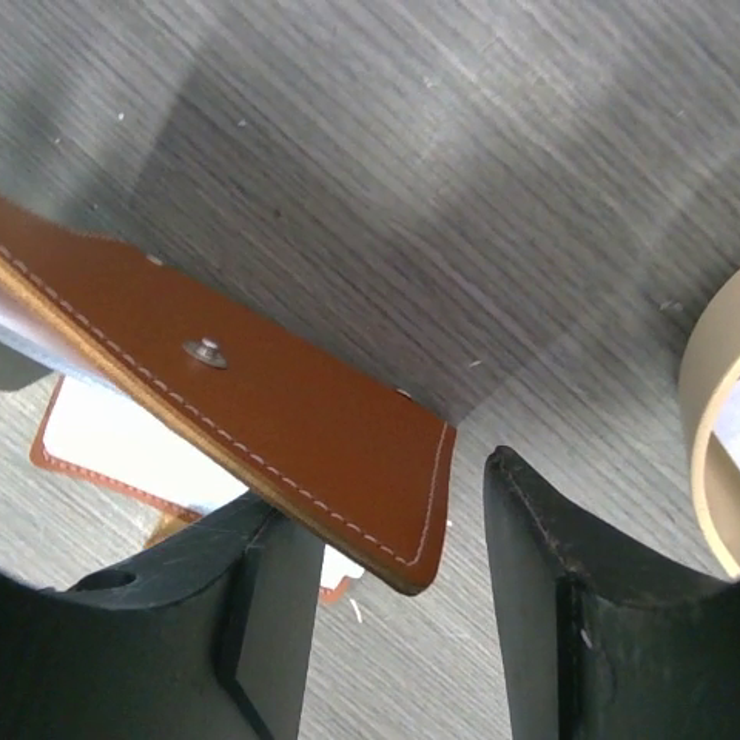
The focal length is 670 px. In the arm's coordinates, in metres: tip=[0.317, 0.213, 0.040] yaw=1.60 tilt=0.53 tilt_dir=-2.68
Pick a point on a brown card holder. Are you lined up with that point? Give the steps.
Brown card holder: pixel (316, 435)
Where the gripper would land: (416, 431)
Offset right in the picture: about -0.009 m
Offset up in the picture: about 0.017 m
Picture right, in the arm's axes = (cos(yaw), sin(yaw)) = (cos(1.60), sin(1.60)) = (-0.029, 1.000)
Picture up, in the arm's axes = (-sin(yaw), cos(yaw)) = (-1.000, -0.029)
Move = offset right * picture right + offset up * picture up = -0.009 * (-0.029, 1.000) + 0.017 * (-1.000, -0.029) = (-0.017, -0.009) m
New position = tip + move = (0.317, 0.213) + (-0.017, -0.009) = (0.300, 0.204) m
Length of the move = sqrt((-0.017)^2 + (-0.009)^2) = 0.019 m
Lined up (within 0.02 m)? 0.019 < 0.02, so yes
